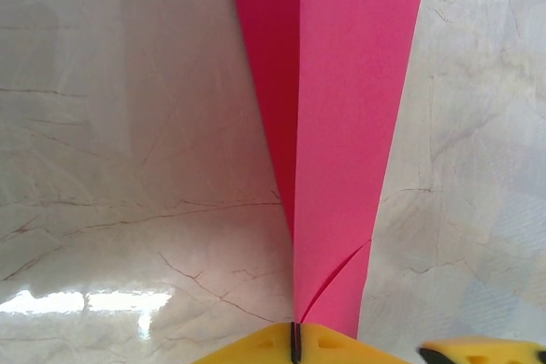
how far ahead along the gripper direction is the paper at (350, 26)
7cm

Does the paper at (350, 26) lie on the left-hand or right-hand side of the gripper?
right

